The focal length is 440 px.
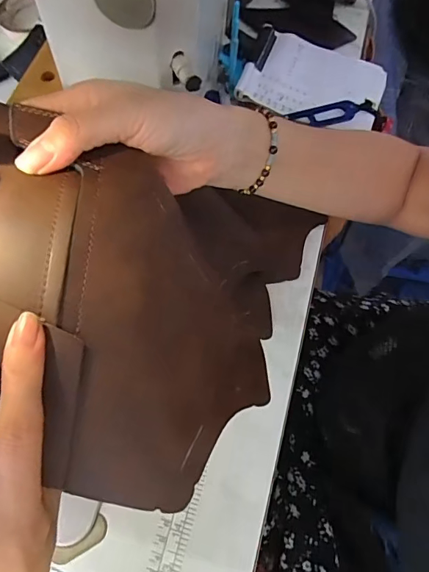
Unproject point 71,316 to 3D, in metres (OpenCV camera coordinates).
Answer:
(-0.063, 0.013, 0.193)

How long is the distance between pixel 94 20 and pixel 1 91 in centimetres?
21.9

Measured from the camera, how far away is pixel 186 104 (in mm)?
236

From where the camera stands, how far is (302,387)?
50.3 centimetres

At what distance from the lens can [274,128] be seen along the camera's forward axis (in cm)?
27.8

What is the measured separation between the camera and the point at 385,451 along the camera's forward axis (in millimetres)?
350

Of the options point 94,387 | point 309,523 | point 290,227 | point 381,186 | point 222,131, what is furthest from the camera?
point 309,523

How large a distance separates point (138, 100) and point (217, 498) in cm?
27.2

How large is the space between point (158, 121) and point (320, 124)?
26.4 cm

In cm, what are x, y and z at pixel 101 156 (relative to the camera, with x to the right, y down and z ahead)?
(-5.9, -6.8, 22.6)

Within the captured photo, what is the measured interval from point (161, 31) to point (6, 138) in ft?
0.619

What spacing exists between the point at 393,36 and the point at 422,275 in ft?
1.391

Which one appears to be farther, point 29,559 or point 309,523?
point 309,523

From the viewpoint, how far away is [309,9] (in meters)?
0.478

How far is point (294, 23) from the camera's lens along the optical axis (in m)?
0.469

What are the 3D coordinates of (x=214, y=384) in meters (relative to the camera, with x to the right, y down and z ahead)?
(0.000, 0.047, 0.211)

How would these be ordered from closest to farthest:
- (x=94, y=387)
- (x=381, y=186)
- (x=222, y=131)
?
(x=94, y=387) → (x=222, y=131) → (x=381, y=186)

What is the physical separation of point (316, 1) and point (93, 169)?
0.411m

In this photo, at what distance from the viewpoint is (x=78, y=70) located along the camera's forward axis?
387 mm

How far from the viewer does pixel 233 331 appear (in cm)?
23.0

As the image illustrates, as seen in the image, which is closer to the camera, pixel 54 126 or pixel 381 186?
pixel 54 126

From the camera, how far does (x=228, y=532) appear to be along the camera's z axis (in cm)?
31.3
